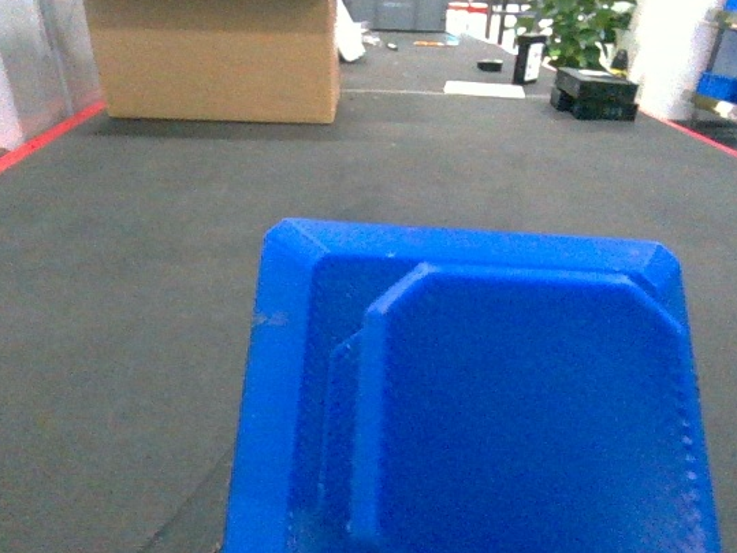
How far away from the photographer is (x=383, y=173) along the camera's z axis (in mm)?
899

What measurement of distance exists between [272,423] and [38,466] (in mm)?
378

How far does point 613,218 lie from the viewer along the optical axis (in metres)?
0.777

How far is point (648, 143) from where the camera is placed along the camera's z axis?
1119 mm

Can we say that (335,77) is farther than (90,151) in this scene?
Yes

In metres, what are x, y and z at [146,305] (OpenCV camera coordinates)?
(-0.213, 0.029, 0.535)

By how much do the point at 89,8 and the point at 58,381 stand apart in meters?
0.874

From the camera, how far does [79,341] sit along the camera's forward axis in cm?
48.2

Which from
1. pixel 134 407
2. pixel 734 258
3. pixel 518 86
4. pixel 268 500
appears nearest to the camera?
pixel 268 500

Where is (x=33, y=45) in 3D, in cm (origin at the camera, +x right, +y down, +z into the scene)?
(-61.7, -42.6, 103.7)

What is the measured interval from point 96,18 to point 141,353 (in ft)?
2.790

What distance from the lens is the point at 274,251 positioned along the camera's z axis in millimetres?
68

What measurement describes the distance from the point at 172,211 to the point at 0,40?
50.9 cm

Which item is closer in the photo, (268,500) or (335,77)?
(268,500)

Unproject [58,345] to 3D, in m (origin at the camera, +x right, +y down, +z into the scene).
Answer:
(-0.268, 0.060, 0.477)

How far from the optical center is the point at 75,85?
3.967 ft

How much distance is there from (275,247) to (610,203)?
2.788 feet

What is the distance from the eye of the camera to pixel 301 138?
1057 mm

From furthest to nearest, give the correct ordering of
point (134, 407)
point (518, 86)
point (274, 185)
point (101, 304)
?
1. point (518, 86)
2. point (274, 185)
3. point (101, 304)
4. point (134, 407)

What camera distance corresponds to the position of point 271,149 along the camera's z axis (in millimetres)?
990

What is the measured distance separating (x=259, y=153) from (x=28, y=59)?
47.0 centimetres

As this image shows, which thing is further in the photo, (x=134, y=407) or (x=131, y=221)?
(x=131, y=221)

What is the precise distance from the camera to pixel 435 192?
0.838 metres
